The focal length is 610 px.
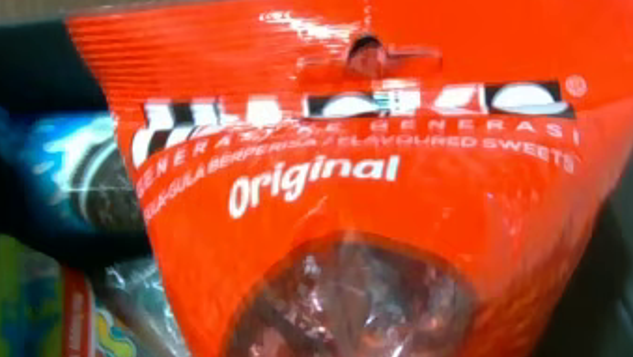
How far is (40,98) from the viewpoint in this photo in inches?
8.18

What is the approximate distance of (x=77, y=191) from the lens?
0.202 meters

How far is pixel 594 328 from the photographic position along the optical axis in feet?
0.571

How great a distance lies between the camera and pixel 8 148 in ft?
0.664

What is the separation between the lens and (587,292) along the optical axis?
17.6 centimetres

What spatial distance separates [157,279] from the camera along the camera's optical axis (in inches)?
8.47

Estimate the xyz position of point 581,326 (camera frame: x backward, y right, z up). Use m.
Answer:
(-0.179, 0.083, -0.046)

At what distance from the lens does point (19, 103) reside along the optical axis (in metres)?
0.207

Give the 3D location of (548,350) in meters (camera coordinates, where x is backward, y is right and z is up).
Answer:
(-0.197, 0.079, -0.059)

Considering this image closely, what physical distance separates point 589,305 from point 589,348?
0.046 ft

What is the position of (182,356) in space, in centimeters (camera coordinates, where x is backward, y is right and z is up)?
(-20.1, -4.4, -5.8)

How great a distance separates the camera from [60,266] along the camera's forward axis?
20.4 cm

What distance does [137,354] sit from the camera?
19.8 cm

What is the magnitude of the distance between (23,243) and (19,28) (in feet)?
0.231

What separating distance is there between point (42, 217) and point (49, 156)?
21mm
